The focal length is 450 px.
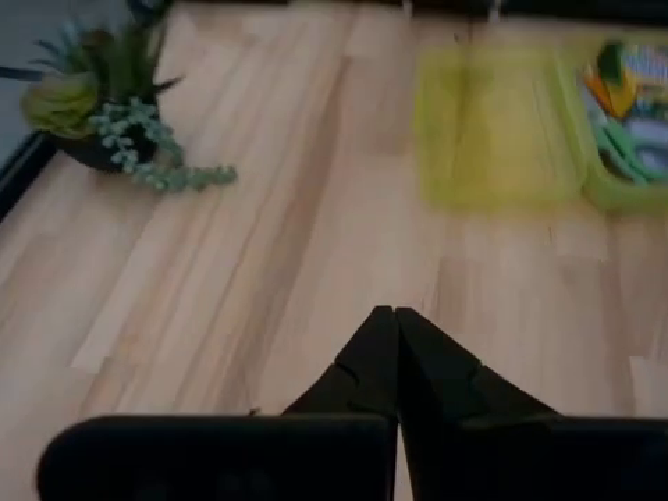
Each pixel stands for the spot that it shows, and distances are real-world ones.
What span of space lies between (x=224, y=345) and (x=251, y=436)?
314 mm

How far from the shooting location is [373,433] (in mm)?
36

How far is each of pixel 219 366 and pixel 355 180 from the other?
0.667 ft

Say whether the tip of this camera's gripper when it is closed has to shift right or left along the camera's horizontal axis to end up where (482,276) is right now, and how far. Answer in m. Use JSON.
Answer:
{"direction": "right", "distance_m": 0.103}

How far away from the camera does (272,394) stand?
1.026 feet

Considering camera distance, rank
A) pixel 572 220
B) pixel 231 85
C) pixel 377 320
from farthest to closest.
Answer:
pixel 231 85, pixel 572 220, pixel 377 320

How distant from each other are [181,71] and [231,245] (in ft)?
0.863

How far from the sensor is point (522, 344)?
0.321 meters

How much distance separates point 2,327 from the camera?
0.354 metres

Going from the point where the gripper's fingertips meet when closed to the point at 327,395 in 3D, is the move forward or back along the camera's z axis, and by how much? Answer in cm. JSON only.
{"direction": "back", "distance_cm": 4.4}

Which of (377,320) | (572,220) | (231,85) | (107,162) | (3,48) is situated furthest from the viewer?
(3,48)

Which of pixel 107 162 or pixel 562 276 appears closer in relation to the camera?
pixel 562 276

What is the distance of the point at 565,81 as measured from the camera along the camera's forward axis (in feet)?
1.448

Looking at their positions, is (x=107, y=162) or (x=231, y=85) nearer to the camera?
(x=107, y=162)

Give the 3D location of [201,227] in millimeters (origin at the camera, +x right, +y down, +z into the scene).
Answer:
(-115, -20, 399)

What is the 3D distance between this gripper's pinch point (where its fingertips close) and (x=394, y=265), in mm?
260

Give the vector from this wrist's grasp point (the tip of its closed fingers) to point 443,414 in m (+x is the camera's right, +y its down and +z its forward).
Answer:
(0.000, 0.003, -0.046)

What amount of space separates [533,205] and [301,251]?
0.685 feet

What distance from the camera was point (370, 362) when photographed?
0.075 metres

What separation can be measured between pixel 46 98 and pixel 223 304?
23.1 centimetres

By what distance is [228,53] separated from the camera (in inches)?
21.46

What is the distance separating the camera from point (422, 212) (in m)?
0.394

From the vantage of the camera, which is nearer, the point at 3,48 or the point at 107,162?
the point at 107,162

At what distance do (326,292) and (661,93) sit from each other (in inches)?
14.89

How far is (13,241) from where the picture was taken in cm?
40.1

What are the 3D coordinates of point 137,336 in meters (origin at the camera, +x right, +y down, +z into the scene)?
(-0.147, 0.064, 0.344)

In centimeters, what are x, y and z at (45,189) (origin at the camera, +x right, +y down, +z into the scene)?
(-27.0, -5.7, 43.4)
